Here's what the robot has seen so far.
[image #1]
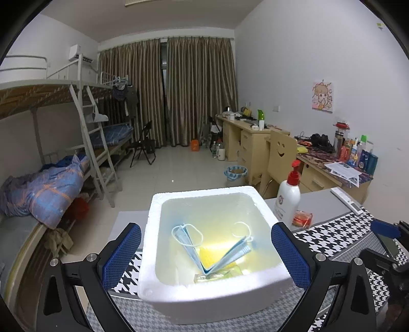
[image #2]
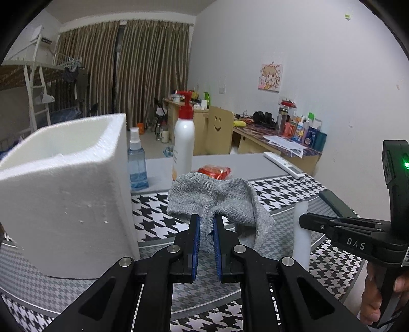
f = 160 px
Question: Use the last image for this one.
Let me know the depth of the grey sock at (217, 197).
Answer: 12.8 cm

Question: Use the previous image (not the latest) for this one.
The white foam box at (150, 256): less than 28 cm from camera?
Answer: yes

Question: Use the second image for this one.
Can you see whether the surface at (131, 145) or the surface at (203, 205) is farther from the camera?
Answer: the surface at (131, 145)

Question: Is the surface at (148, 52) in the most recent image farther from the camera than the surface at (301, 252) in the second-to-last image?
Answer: yes

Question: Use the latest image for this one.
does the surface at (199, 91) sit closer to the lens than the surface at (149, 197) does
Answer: no

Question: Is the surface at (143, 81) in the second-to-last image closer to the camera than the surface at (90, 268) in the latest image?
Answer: no

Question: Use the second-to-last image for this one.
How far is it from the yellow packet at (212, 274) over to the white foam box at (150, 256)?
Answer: 12.2 cm

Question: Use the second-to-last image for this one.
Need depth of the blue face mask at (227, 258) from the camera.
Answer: 21.1 cm

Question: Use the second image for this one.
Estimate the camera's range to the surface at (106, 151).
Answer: 8.8 cm

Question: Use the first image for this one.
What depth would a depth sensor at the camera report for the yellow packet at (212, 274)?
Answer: 21.7 cm

